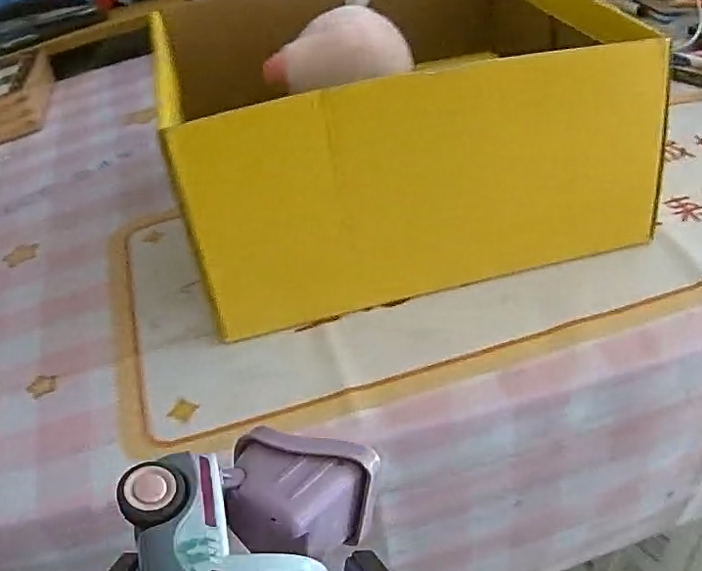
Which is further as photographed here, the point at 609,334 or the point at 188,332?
the point at 188,332

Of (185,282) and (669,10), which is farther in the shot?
(669,10)

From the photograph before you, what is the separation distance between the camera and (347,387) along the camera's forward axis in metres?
0.325

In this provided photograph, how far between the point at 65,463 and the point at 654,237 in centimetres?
33.2

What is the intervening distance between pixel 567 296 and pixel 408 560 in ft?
0.511

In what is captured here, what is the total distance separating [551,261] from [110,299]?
0.244 meters

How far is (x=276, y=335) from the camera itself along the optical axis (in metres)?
0.358

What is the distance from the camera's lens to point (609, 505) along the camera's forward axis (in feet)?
1.218

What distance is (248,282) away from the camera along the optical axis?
1.109ft

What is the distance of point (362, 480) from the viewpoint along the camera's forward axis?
5.33 inches

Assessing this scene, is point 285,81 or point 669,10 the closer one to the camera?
point 285,81

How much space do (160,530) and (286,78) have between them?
12.74 inches

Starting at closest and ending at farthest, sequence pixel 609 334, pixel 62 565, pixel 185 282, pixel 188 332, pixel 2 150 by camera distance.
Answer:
1. pixel 62 565
2. pixel 609 334
3. pixel 188 332
4. pixel 185 282
5. pixel 2 150

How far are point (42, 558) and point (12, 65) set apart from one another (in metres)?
0.565

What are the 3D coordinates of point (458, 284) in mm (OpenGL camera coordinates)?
(54, 1, -368)

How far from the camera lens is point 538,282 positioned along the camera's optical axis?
36.9 cm

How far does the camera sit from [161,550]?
0.111 metres

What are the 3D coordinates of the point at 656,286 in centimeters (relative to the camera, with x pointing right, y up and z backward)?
(15.9, 0.3, -35.8)

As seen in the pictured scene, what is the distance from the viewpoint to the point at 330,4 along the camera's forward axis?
0.476m

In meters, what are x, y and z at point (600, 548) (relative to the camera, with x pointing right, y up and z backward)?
(0.154, -0.151, -0.400)

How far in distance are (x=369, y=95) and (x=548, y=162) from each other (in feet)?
0.319

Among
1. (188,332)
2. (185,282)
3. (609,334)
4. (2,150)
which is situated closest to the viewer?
(609,334)

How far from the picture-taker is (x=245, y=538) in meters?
0.128
